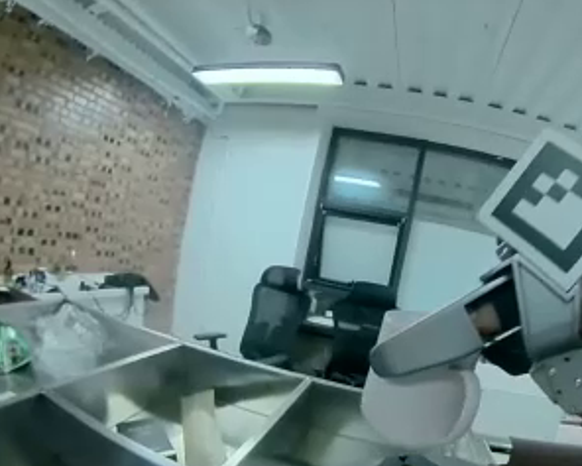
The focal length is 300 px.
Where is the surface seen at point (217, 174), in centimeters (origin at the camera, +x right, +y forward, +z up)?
(-78.7, 332.7, 62.8)

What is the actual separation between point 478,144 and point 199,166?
9.507 feet

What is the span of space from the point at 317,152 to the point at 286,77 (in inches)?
36.47

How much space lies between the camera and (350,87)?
2.73m

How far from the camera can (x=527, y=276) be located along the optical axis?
0.372 feet

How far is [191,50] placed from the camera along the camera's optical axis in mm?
2593

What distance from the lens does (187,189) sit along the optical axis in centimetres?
343.8

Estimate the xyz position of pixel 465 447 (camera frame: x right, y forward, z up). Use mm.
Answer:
(174, 224, -228)

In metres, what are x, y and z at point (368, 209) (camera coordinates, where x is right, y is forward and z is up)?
(0.758, 2.936, 0.252)

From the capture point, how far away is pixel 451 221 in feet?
8.69

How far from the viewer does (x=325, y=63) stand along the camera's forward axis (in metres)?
1.89

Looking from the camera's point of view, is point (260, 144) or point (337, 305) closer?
point (337, 305)

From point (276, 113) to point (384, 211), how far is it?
4.921ft

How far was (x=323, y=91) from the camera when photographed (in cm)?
283.3

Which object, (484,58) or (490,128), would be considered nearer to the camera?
(484,58)

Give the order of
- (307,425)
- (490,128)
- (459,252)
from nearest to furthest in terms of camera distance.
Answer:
(307,425) → (490,128) → (459,252)

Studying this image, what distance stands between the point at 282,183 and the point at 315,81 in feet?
3.68

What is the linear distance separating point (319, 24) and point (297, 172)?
4.241ft

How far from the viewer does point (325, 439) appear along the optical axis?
33.9 centimetres

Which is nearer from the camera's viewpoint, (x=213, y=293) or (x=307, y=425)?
(x=307, y=425)

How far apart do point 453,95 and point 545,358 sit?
2839mm

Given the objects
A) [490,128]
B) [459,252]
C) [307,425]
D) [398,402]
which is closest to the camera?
[398,402]

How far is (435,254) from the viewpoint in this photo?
2.67 m
